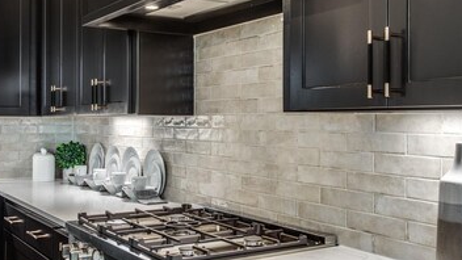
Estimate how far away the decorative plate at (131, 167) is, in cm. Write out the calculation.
Opposite edges: (127, 147), (131, 182)
Actual span ~ 20.1 cm
Span in the image = sqrt((131 - 127)**2 + (182 - 147)**2) = 35 px
Focal length ~ 560 px
Distance from the camera = focal length * actual span / span in the image = 560 * 20.1 / 35 = 321.6 cm
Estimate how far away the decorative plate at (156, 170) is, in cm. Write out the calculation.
Opposite edges: (157, 149), (157, 194)
Actual span ~ 24.0 cm
Span in the image = 194 - 149 = 45 px
Distance from the camera = focal length * actual span / span in the image = 560 * 24.0 / 45 = 298.7 cm
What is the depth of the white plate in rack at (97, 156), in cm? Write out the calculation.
Opposite edges: (94, 143), (92, 173)
Actual span ~ 19.9 cm
Span in the image = sqrt((94 - 92)**2 + (173 - 143)**2) = 30 px
Distance from the camera = focal length * actual span / span in the image = 560 * 19.9 / 30 = 371.5 cm
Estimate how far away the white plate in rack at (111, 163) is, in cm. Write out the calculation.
Opposite edges: (111, 145), (111, 176)
Actual span ~ 18.7 cm
Span in the image = 176 - 145 = 31 px
Distance from the camera = focal length * actual span / span in the image = 560 * 18.7 / 31 = 337.8 cm
